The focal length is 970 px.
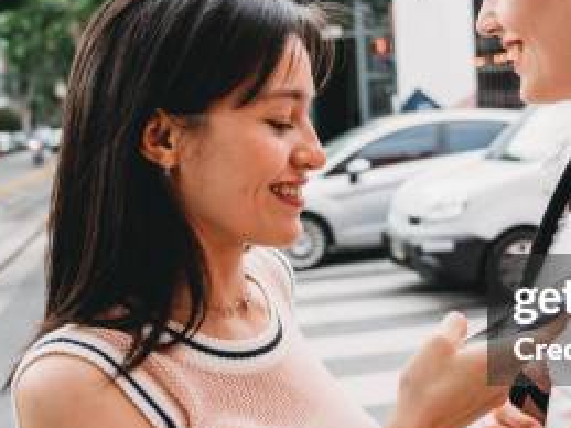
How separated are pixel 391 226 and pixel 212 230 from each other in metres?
7.32

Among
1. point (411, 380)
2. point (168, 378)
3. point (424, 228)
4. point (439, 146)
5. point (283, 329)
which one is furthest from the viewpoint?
point (439, 146)

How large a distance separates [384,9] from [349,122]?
287 centimetres

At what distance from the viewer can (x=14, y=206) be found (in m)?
23.5

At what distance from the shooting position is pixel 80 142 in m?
1.47

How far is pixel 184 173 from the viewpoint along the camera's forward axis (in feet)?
4.88

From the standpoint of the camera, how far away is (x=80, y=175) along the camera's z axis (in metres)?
1.47

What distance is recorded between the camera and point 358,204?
10453 millimetres

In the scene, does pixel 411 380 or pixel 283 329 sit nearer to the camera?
pixel 411 380

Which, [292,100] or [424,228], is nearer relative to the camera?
[292,100]

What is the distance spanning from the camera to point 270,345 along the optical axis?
1.55 m

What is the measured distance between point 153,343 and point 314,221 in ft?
30.0

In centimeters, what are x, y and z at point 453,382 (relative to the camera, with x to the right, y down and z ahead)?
(19, 19, 111)

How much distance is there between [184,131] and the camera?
1.45 meters

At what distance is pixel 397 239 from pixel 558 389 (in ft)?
23.9

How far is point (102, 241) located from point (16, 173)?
42130mm

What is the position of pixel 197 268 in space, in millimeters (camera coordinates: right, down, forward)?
(-132, 81, 1492)

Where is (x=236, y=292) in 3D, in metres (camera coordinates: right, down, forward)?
(-0.08, 0.13, 1.64)

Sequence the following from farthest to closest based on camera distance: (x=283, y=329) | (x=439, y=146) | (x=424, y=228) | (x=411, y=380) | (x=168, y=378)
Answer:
(x=439, y=146) > (x=424, y=228) > (x=283, y=329) > (x=168, y=378) > (x=411, y=380)

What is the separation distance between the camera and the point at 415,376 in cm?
114

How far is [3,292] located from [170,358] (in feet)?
34.8

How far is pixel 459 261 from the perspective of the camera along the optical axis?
7.96m
